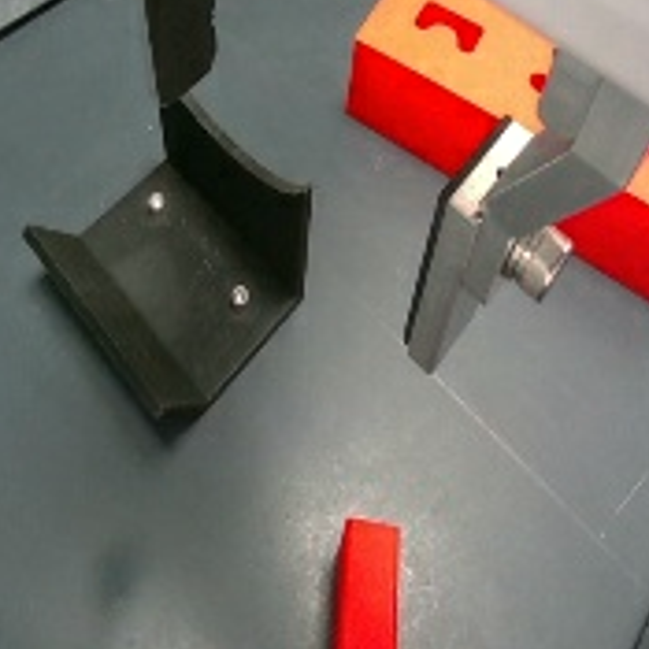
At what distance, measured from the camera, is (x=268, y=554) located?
285 millimetres

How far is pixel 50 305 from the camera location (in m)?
0.328

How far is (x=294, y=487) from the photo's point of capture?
300mm

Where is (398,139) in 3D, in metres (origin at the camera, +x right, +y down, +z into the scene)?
(0.051, -0.096, 0.404)

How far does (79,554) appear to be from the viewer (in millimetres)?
275

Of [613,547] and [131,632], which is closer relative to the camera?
[131,632]

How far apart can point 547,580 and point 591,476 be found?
0.173ft

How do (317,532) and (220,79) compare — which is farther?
(220,79)

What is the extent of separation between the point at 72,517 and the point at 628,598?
0.274 meters

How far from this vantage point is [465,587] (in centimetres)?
28.9

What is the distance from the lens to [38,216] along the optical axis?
1.162 feet

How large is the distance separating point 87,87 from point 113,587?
273 mm

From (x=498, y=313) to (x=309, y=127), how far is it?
15.9 centimetres

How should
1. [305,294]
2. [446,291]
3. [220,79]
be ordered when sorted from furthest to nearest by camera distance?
1. [220,79]
2. [305,294]
3. [446,291]

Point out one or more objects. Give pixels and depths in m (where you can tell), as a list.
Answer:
- fixture (183, 283): 0.335 m
- board (628, 194)

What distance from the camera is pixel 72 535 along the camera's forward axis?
27.8cm

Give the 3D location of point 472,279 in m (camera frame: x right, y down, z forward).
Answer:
(0.029, -0.007, 0.118)

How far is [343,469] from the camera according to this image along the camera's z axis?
307 millimetres
